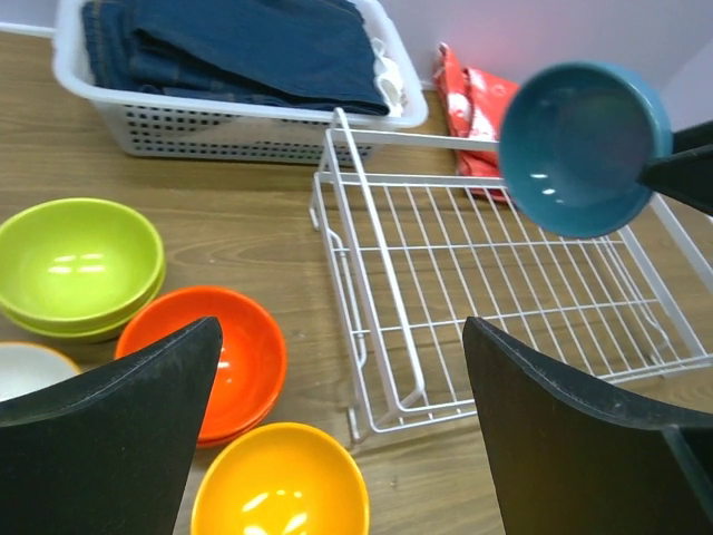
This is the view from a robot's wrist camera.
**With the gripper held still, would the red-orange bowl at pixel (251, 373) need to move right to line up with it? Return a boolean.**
true

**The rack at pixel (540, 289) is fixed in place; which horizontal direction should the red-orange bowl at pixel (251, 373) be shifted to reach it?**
right

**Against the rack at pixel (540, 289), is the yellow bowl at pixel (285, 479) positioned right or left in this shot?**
left

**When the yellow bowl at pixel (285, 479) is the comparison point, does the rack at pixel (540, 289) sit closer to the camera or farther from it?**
farther

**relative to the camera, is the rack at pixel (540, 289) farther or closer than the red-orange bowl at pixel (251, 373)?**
farther

